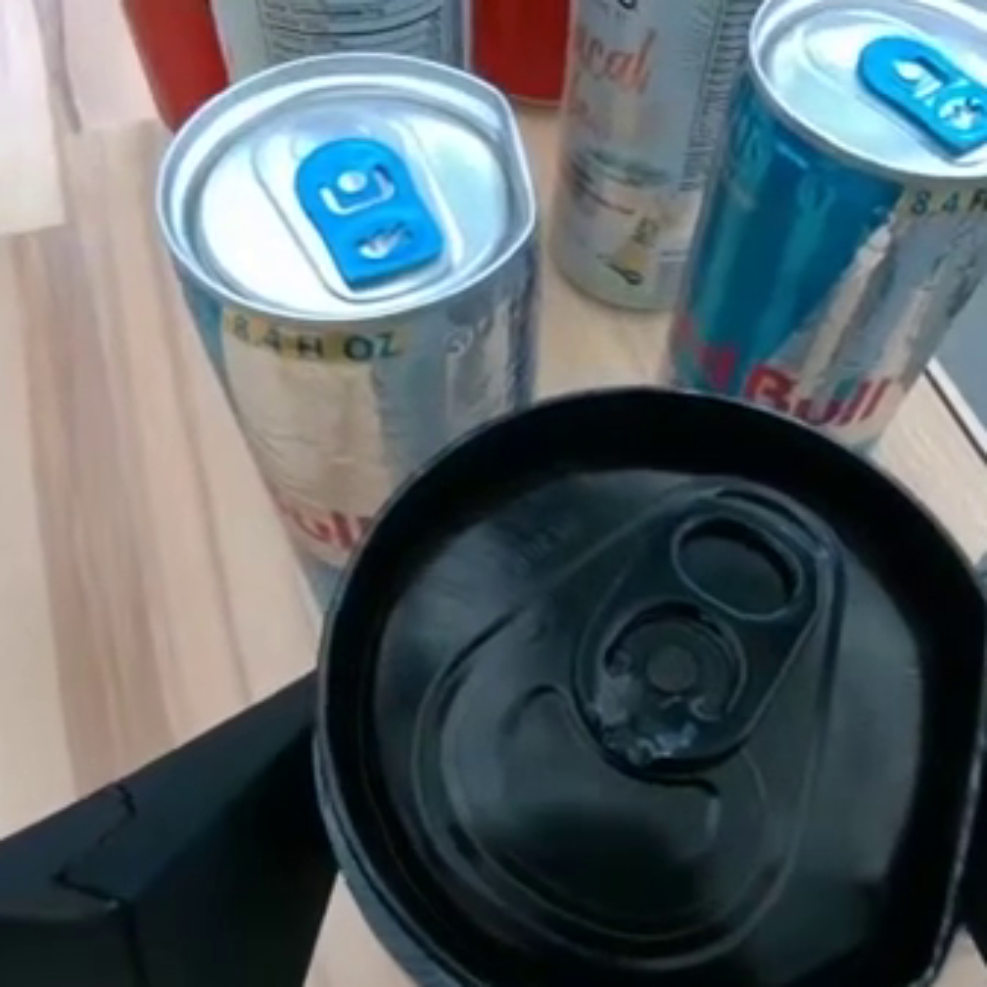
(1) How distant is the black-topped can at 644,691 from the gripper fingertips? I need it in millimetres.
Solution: 29
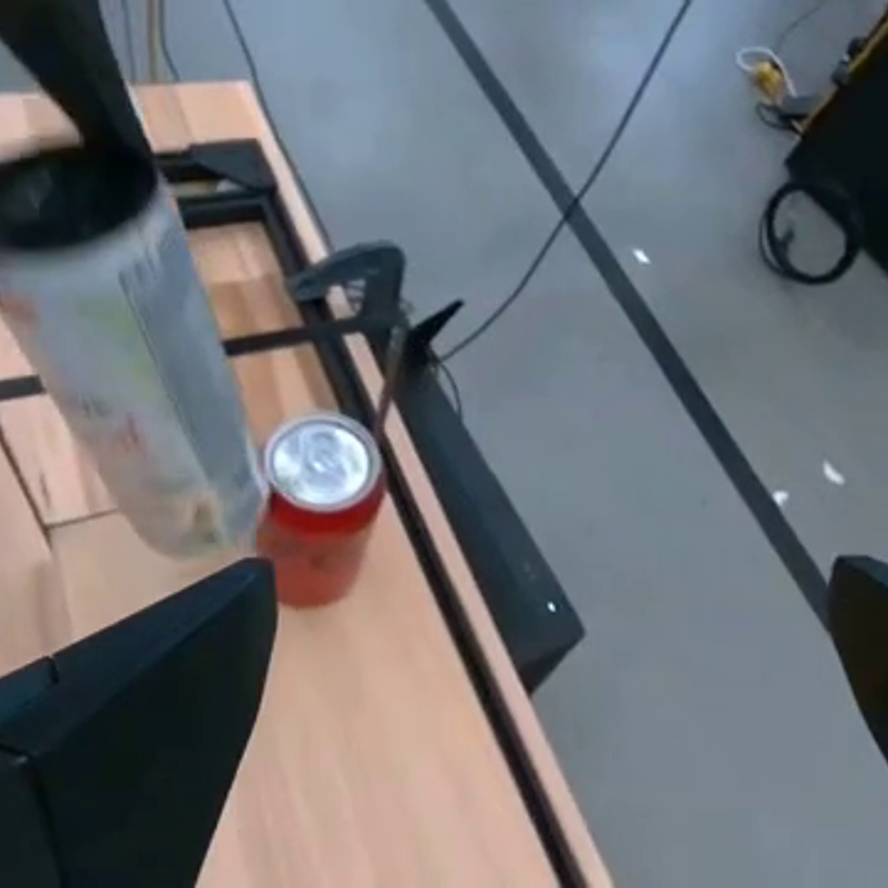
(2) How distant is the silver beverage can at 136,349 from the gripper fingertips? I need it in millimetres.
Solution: 175
